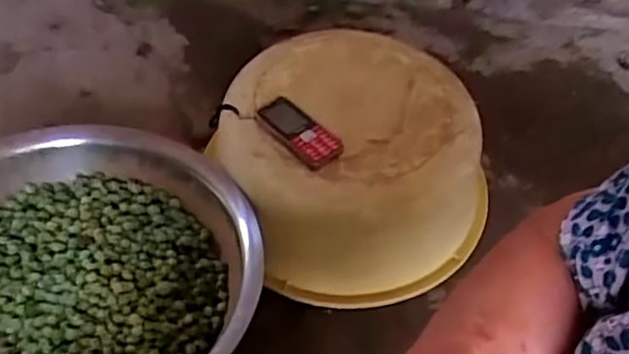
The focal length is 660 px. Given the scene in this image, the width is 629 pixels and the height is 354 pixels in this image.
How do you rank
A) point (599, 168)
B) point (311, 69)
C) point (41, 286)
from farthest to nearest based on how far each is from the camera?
point (599, 168)
point (311, 69)
point (41, 286)

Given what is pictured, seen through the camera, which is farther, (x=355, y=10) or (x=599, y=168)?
(x=355, y=10)

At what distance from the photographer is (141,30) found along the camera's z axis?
4.109 feet

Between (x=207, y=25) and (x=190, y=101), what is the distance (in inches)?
5.87

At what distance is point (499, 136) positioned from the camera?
1093 millimetres

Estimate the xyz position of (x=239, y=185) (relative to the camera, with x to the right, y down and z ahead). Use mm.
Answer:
(-102, 11, 887)

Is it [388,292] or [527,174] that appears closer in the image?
[388,292]

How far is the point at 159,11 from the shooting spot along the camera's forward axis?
1.270 meters

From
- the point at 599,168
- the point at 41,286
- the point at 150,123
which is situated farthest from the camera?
the point at 150,123

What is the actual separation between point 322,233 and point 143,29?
648mm

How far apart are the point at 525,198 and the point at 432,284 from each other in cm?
24.9

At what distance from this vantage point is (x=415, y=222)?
82.9cm

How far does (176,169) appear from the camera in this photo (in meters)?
0.926

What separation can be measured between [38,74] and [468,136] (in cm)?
79.7

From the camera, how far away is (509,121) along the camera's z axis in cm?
110.2

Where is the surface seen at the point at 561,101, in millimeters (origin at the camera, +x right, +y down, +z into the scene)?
(426, -131, 1127)

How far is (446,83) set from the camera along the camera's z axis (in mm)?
935

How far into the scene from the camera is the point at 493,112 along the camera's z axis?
1112 mm

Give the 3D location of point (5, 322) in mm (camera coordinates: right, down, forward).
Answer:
(-384, 180, 816)

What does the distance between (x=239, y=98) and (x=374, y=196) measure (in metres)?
0.240

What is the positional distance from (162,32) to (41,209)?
1.533 feet

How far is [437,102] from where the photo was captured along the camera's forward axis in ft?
3.011

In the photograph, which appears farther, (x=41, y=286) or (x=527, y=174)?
(x=527, y=174)
